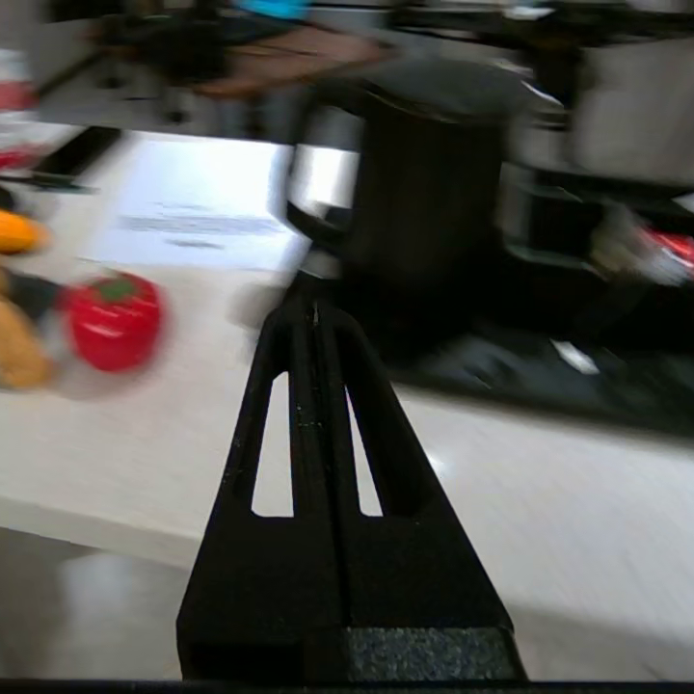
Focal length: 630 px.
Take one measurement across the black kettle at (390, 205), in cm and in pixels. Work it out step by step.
Actual span ≈ 16.8 cm
Endpoints: (373, 284), (424, 59)
Span in pixels = √((424 - 373)² + (284 - 59)²) = 231 px
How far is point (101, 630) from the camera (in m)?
1.154
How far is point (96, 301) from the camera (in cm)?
44.6
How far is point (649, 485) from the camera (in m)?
0.393
